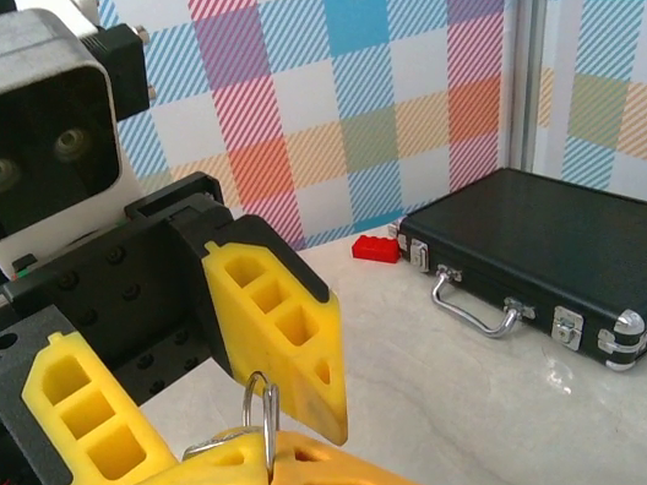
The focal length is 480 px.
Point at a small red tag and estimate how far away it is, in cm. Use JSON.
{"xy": [375, 248], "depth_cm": 66.7}
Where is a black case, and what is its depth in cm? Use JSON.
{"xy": [537, 252], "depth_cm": 49.9}
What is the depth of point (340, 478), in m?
0.072
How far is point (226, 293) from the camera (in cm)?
14.3
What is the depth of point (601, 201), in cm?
55.3
